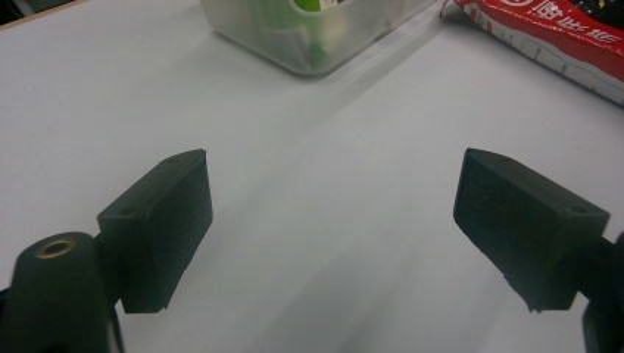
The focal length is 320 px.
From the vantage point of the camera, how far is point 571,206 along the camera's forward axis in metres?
0.068

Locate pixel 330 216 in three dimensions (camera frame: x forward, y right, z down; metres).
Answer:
(0.161, 0.009, 0.020)

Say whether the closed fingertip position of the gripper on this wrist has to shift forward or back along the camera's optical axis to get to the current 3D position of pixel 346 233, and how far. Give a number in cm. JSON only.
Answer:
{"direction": "forward", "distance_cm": 4.7}

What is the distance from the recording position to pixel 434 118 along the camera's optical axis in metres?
0.205

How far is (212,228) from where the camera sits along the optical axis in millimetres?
158

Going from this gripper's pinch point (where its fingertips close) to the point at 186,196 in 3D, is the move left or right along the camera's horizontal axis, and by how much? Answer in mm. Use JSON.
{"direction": "left", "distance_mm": 39}

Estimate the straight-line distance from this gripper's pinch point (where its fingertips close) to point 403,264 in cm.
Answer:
6.8

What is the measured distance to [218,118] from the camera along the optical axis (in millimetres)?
211

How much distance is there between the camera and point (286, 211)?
0.537ft

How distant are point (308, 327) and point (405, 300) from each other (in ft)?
0.138

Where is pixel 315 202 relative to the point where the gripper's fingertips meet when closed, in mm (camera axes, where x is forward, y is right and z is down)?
(59, -3, 18)

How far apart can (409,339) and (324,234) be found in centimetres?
5.7

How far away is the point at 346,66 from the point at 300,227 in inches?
5.58

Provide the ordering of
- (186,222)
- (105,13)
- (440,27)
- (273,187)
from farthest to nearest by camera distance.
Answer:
(105,13)
(440,27)
(273,187)
(186,222)

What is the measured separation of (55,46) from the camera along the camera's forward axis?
277 millimetres

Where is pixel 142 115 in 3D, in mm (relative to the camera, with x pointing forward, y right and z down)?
(215, -115, -42)

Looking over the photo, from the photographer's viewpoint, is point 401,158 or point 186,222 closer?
point 186,222

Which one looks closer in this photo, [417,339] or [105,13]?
[417,339]

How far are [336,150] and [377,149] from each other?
2.4cm

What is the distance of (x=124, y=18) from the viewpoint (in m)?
0.307

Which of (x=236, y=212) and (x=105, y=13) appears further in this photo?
(x=105, y=13)

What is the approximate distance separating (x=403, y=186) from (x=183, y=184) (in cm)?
12.1

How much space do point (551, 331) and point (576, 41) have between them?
0.193 meters

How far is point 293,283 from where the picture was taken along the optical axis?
0.140m

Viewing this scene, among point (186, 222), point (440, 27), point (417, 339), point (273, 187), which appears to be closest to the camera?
point (186, 222)

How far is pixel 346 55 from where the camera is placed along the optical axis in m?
0.233

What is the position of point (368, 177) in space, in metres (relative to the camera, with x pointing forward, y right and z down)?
(0.176, 0.031, 0.000)
